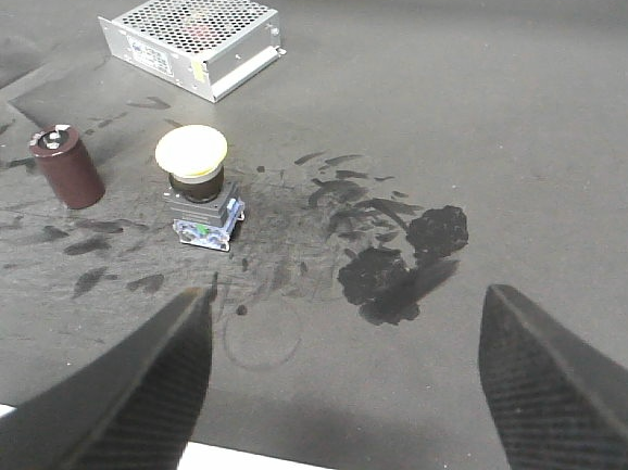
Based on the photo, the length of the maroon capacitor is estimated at 2 inches.
